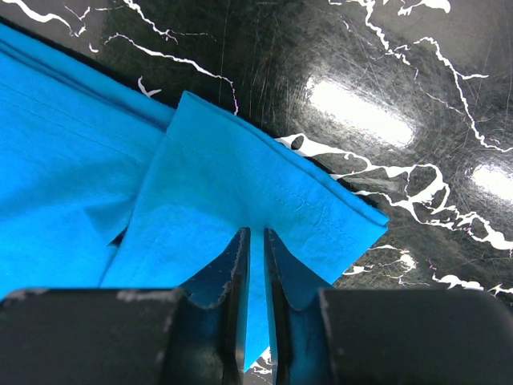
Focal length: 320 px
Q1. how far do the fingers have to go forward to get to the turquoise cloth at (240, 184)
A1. ~16 millimetres

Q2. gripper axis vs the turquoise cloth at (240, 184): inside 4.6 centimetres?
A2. Yes

